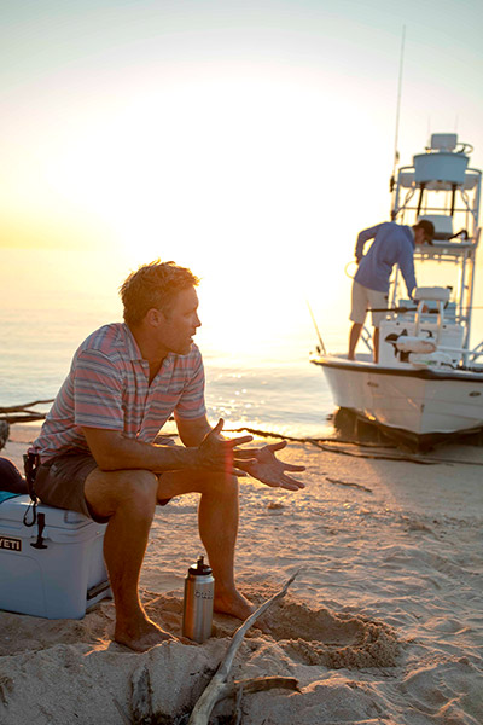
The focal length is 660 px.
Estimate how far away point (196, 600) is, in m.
2.582
